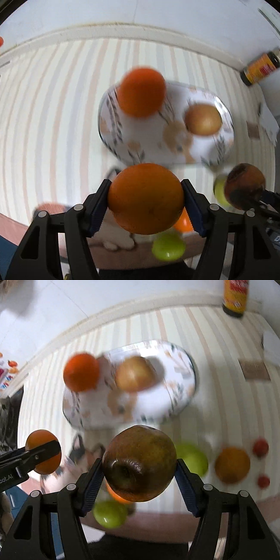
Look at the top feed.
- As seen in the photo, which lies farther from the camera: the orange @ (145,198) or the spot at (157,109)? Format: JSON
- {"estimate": "spot at (157,109)"}
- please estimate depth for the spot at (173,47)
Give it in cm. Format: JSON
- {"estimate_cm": 30}
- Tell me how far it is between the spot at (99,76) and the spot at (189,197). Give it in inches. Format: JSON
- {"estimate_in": 11}
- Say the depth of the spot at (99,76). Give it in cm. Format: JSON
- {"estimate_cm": 25}
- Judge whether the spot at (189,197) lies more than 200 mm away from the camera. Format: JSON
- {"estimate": false}
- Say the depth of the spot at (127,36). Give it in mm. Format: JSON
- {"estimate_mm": 274}
